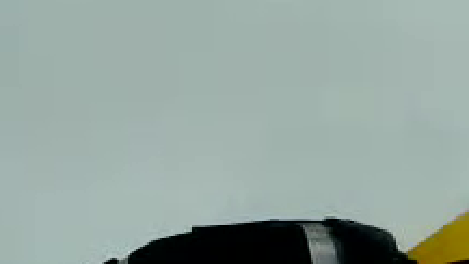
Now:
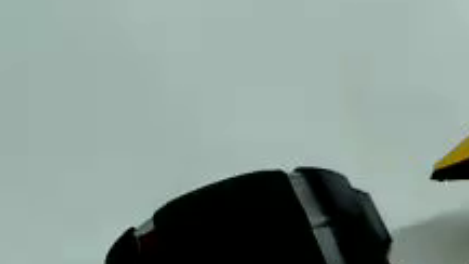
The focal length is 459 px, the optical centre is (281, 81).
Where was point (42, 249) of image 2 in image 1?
[53, 242]
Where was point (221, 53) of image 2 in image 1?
[286, 46]
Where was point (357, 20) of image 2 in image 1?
[442, 24]
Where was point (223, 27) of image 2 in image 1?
[293, 17]
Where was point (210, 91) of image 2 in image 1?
[267, 89]
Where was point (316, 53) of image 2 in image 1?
[392, 56]
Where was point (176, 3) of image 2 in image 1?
out of view
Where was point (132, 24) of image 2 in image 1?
[193, 6]
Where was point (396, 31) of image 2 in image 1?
out of view
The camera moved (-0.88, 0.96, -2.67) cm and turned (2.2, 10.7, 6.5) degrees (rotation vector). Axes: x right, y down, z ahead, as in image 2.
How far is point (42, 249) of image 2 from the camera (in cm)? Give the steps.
In image 1: (53, 242)
Lens distortion: too large to triangulate
Estimated depth ≈ 15.6 cm
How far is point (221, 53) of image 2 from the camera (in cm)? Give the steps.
In image 1: (286, 46)
Lens distortion: small
Without the rotation = (286, 46) rotated by (-2.2, -10.7, -6.5) degrees = (197, 68)
Shift in x = 197 - 221 = -24 px
Pixels from centre = 197 - 281 = -84 px
Depth = (focal length × move right - pixels from centre × move ahead) / shift = (459 × (-0.88) - (-84) × (-2.67)) / (-24) = (-403.92 - 224.28) / (-24) = -628.2 / (-24) = 26.2 cm
